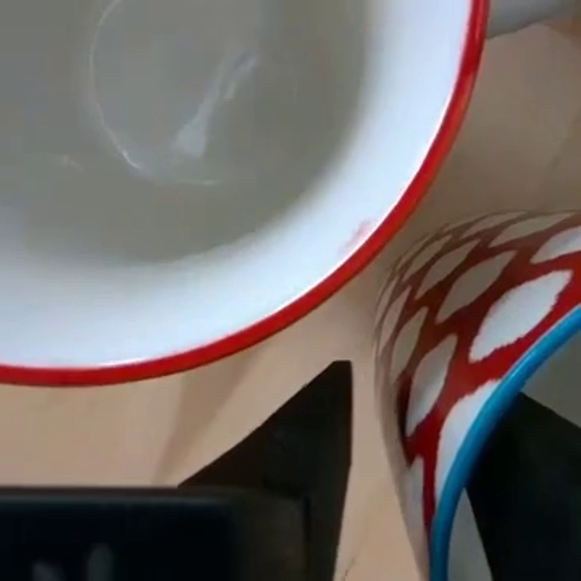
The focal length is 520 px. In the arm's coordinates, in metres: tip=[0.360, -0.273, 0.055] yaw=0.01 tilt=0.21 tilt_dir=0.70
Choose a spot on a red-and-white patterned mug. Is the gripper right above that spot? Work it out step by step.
Red-and-white patterned mug: pixel (510, 315)
Going straight down, the gripper lands at: (363, 315)
Error right in the picture ≈ 0.006 m
Error up in the picture ≈ 0.023 m
Picture right, in the arm's axes = (cos(yaw), sin(yaw)) = (cos(0.01), sin(0.01)) = (1.000, 0.010)
Picture up, in the arm's axes = (-sin(yaw), cos(yaw)) = (-0.010, 1.000)
Move = error right · picture right + error up · picture up = 0.006 · (1.000, 0.010) + 0.023 · (-0.010, 1.000) = (0.006, 0.023) m
Goal = tip + move = (0.360, -0.273) + (0.006, 0.023) = (0.366, -0.250) m
Length of the move = √(0.006² + 0.023²) = 0.024 m
Lined up (within 0.02 m)? 0.024 ≥ 0.02, so no
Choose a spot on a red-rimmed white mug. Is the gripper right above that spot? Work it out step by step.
Red-rimmed white mug: pixel (137, 167)
Going straight down, the gripper lands at: (363, 315)
Error right in the picture ≈ -0.065 m
Error up in the picture ≈ 0.046 m
Picture right, in the arm's axes = (cos(yaw), sin(yaw)) = (cos(0.01), sin(0.01)) = (1.000, 0.010)
Picture up, in the arm's axes = (-sin(yaw), cos(yaw)) = (-0.010, 1.000)
Move = error right · picture right + error up · picture up = -0.065 · (1.000, 0.010) + 0.046 · (-0.010, 1.000) = (-0.065, 0.045) m
Goal = tip + move = (0.360, -0.273) + (-0.065, 0.045) = (0.295, -0.228) m
Length of the move = √((-0.065)² + 0.045²) = 0.079 m
Lined up (within 0.02 m)? 0.079 ≥ 0.02, so no
